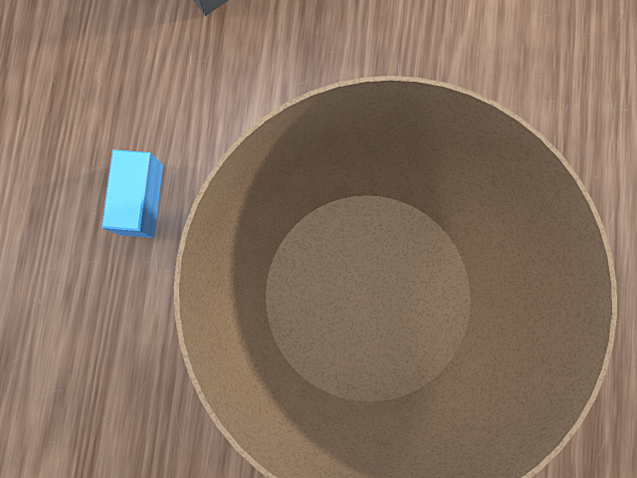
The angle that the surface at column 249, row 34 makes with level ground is 0°.
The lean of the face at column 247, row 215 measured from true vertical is 14°.
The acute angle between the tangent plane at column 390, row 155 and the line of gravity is 16°.
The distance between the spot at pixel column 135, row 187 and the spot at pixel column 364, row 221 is 154 mm.
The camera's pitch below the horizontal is 82°.
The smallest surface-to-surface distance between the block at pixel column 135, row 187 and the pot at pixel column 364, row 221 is 66 mm.
